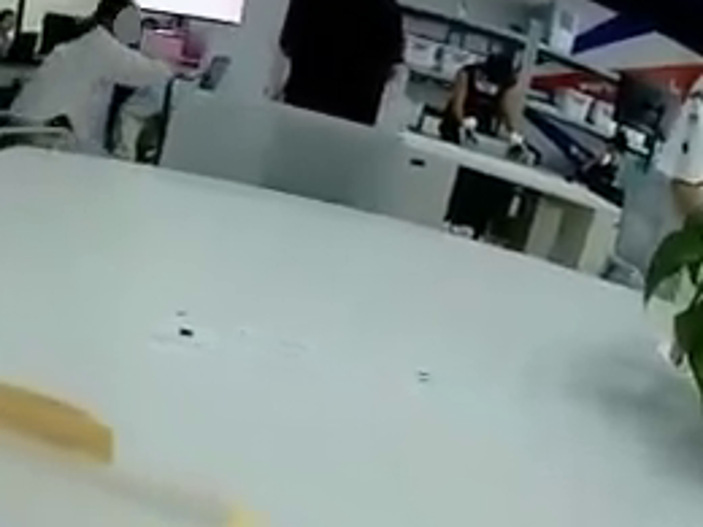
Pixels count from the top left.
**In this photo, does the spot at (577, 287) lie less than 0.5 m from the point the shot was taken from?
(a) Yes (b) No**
b

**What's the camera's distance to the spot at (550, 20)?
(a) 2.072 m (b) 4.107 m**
b

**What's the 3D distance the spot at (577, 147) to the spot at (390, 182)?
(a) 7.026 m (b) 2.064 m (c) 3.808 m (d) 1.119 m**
c

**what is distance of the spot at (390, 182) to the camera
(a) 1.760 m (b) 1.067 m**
b

